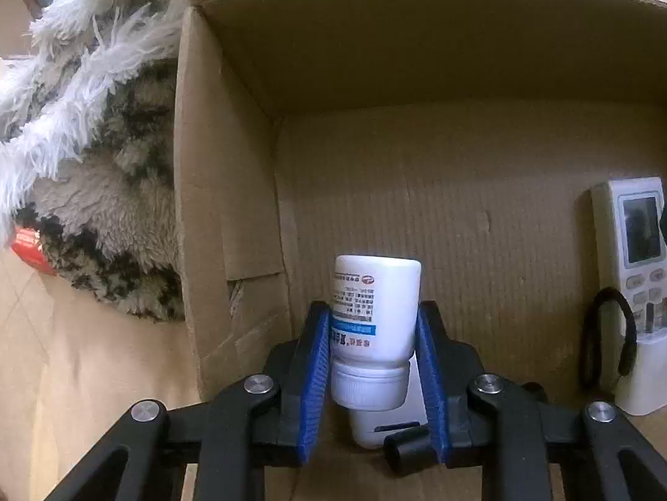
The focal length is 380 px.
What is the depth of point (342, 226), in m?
0.19
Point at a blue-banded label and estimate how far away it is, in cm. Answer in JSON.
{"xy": [337, 322], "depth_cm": 10.9}
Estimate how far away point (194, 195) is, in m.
0.09
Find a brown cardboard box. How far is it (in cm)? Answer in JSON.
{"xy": [423, 49], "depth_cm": 13.6}
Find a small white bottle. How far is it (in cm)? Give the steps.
Pixel: (375, 292)
Edge pixels: (330, 331), (414, 336)
Apparent size = √((414 − 330)² + (336 − 331)²) = 84 px
Real size ≈ 2.5 cm
Depth = focal length × real size ÷ apparent size = 380 × 2.5 ÷ 84 = 11.3 cm
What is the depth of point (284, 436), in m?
0.07
